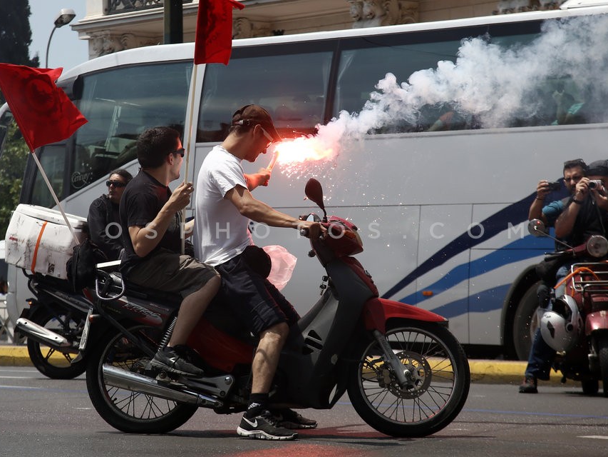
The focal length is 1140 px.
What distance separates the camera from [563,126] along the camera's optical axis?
1066 cm

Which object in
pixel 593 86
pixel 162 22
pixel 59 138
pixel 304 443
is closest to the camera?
pixel 304 443

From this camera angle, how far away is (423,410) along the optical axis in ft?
18.4

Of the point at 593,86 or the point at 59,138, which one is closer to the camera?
the point at 59,138

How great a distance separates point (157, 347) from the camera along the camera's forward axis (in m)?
5.90

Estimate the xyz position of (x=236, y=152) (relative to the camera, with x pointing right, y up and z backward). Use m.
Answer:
(-0.35, 0.39, -5.82)

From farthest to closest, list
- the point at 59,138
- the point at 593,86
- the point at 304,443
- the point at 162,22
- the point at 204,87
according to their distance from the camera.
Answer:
1. the point at 162,22
2. the point at 204,87
3. the point at 593,86
4. the point at 59,138
5. the point at 304,443

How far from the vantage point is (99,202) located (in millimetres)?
9265

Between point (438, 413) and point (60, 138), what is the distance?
3333 millimetres

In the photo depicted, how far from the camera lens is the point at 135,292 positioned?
585cm

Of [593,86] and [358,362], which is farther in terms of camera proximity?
[593,86]

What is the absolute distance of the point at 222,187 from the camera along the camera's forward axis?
564 cm

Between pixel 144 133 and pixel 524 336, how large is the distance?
579 cm

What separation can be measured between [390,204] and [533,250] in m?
1.53

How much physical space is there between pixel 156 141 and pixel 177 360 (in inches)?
46.1

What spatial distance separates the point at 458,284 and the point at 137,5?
18374mm

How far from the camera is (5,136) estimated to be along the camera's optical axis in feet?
43.8

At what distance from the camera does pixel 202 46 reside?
6349 millimetres

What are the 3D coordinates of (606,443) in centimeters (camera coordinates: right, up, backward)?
(145, -103, -545)

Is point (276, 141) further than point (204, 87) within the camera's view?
No

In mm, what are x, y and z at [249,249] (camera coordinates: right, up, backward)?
(-274, -105, -5674)

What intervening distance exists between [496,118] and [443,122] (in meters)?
0.53

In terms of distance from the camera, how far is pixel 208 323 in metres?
5.73
